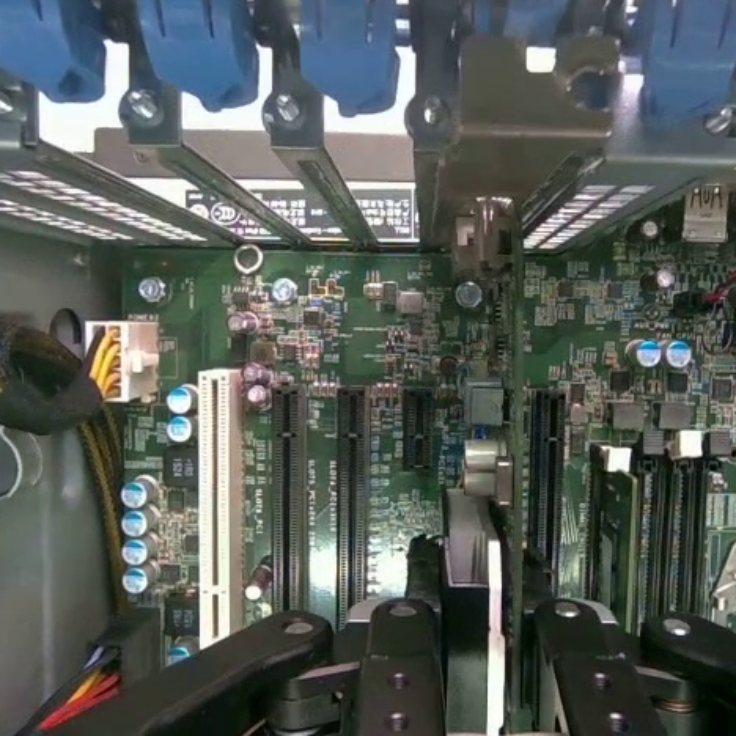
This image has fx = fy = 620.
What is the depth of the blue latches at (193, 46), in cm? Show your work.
Physical span: about 1.3 cm
Endpoints: (147, 46), (255, 46)
Apparent span = 255 - 147 = 108 px
Distance = focal length * physical span / apparent span = 620 * 1.3 / 108 = 7.5 cm
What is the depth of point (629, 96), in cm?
8.6
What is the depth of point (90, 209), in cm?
13.5
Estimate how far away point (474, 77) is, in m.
0.08
